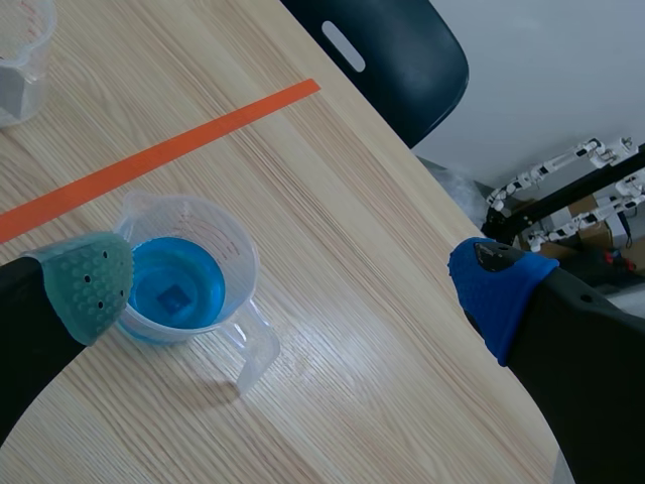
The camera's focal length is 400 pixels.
Q: Give the depth of the spot at pixel column 113, row 159 relative to the camera. Measure in m. Number only.
A: 0.337
Q: Estimate the distance from the camera to the spot at pixel column 593, row 61. Measure in m. Number only.
A: 1.234
Q: Let me check the distance from the spot at pixel column 141, row 45 to the spot at pixel column 306, row 459. Measure in m. Number only.
A: 0.424
